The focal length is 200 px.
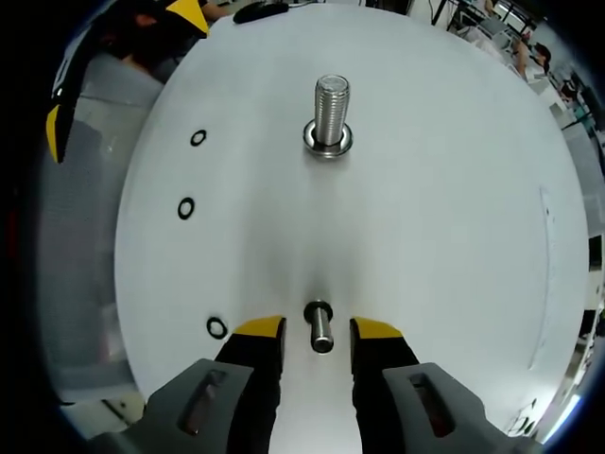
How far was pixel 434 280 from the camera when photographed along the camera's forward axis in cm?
13.0

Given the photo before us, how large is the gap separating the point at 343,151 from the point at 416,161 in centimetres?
6.7

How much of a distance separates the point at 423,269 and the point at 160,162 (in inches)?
10.13

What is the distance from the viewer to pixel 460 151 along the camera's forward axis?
0.146 metres

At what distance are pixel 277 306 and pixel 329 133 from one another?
4.74 inches

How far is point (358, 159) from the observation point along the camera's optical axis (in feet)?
0.476

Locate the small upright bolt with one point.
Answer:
(319, 326)

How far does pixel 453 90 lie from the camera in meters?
0.161

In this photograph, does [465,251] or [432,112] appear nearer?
[465,251]

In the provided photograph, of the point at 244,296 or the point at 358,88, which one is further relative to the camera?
the point at 358,88

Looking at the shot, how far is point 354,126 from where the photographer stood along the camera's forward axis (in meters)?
0.150

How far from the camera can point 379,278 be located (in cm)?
13.2

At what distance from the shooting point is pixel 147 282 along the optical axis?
0.135m

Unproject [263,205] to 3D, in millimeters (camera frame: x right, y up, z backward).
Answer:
(-33, 19, -141)

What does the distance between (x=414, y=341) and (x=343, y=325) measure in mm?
61

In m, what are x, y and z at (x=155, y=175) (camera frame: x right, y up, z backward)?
(-0.154, 0.056, -0.151)

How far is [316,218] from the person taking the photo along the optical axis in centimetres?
13.9

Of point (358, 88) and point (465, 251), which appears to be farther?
point (358, 88)
